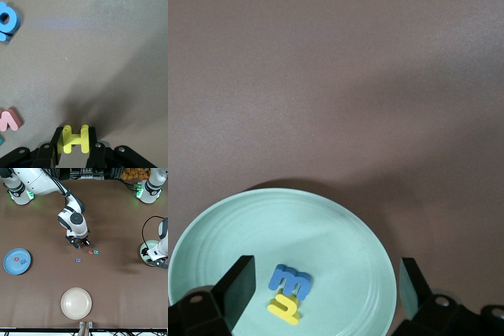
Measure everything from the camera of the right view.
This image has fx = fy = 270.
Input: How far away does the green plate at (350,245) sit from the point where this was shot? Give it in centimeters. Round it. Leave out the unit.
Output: 25
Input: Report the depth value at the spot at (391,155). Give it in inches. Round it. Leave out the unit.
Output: 9
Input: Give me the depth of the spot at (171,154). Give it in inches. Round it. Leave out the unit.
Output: 9
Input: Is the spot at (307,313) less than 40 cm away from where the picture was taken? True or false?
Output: True.
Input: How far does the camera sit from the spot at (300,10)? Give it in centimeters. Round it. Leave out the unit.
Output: 21
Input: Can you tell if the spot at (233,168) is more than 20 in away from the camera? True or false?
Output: False.
